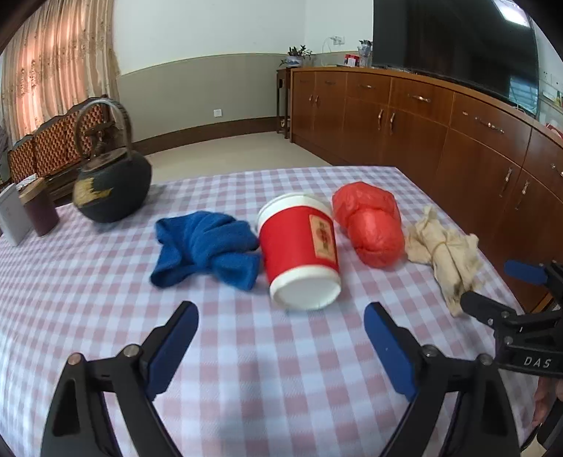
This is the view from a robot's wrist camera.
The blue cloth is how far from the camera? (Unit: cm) 18.4 cm
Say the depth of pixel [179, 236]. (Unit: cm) 20.7 cm
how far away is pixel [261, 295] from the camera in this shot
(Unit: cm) 18.7 cm
